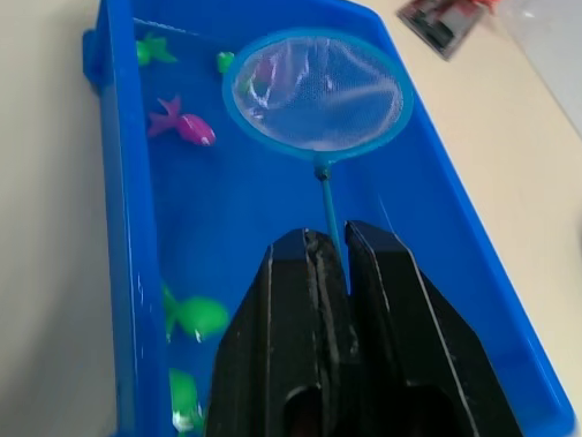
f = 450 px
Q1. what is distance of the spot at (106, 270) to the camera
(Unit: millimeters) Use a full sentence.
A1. Along the camera's viewing axis, the spot at (106, 270) is 218 millimetres out.

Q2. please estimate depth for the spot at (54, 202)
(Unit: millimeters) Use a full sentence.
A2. The spot at (54, 202) sits 225 millimetres from the camera.

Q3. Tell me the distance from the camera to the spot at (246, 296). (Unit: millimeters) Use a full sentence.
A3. The estimated depth of the spot at (246, 296) from the camera is 71 millimetres.

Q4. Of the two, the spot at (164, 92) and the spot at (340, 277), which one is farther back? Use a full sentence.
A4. Of the pair the spot at (164, 92) and the spot at (340, 277), the one farther out is the spot at (164, 92).

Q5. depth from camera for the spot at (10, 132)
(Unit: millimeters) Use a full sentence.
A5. In camera coordinates, the spot at (10, 132) has a depth of 234 millimetres.

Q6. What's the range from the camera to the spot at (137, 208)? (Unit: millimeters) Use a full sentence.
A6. The z-distance from the camera to the spot at (137, 208) is 169 millimetres.

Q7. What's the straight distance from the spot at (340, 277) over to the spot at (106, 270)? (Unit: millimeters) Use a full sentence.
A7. The vector from the spot at (340, 277) to the spot at (106, 270) has a length of 175 millimetres.

